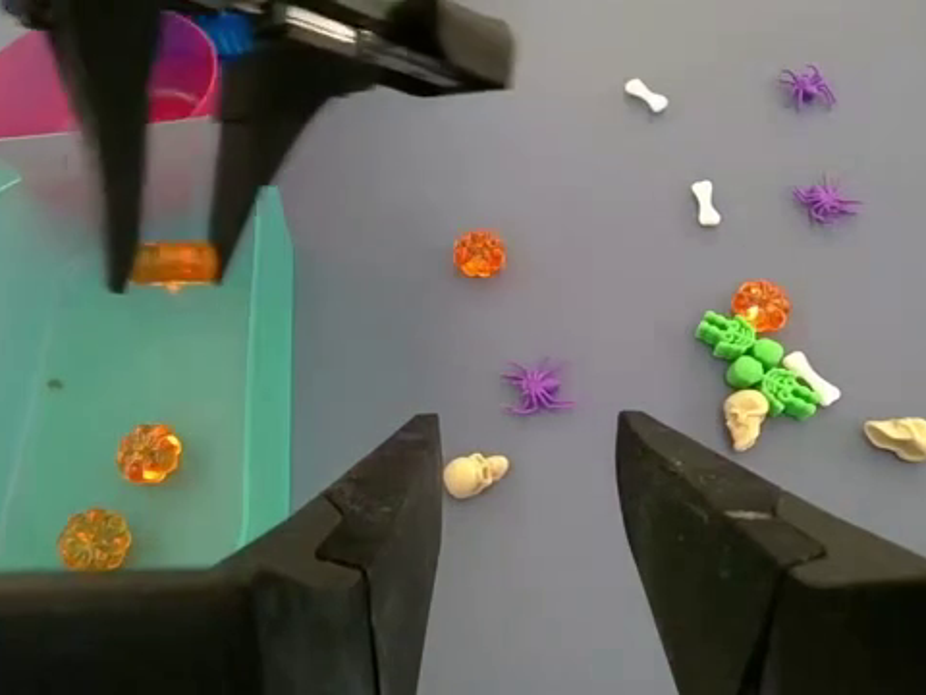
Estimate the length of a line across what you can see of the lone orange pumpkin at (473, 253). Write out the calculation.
True size ≈ 2.3 cm
Opposite edges: (454, 253), (504, 253)
Apparent size = 504 - 454 = 50 px
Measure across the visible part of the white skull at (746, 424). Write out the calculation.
True size ≈ 2.3 cm
Opposite edges: (746, 390), (746, 448)
Apparent size = 448 - 390 = 58 px
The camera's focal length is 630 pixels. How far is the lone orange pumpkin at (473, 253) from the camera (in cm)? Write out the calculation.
Depth = focal length · true size / apparent size = 630 · 2.3 / 50 = 29.0 cm
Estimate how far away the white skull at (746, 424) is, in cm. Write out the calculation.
Depth = focal length · true size / apparent size = 630 · 2.3 / 58 = 25.0 cm
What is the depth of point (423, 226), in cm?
30.7
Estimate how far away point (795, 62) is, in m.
0.36
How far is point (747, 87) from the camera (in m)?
0.35
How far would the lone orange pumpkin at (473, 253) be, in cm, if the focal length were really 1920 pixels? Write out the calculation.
Depth = focal length · true size / apparent size = 1920 · 2.3 / 50 = 88.3 cm
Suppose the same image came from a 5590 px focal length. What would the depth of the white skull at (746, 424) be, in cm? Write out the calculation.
Depth = focal length · true size / apparent size = 5590 · 2.3 / 58 = 221.7 cm
